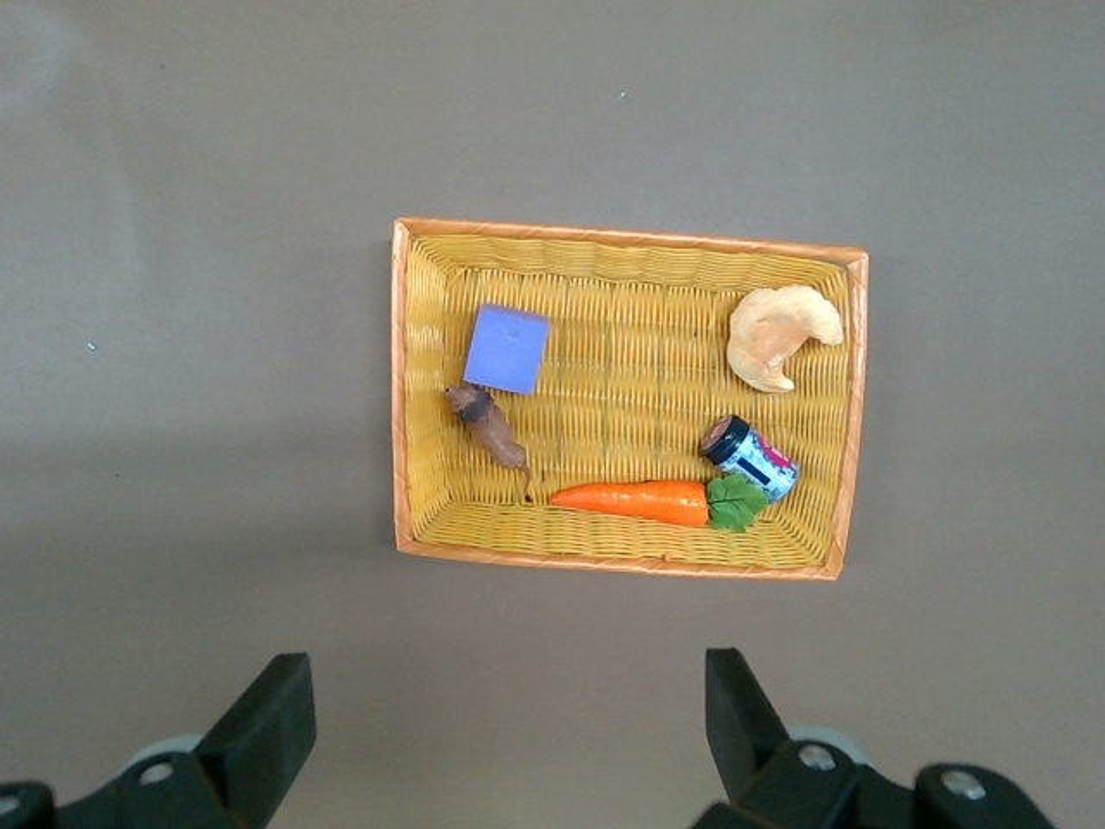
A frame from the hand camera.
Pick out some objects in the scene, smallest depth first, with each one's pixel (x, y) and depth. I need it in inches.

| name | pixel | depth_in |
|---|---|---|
| blue block | [506, 348] | 21.8 |
| croissant | [769, 325] | 22.2 |
| brown toy mouse | [489, 427] | 22.3 |
| small blue bottle | [732, 444] | 23.0 |
| orange toy carrot | [732, 501] | 23.5 |
| yellow wicker basket | [634, 372] | 24.3 |

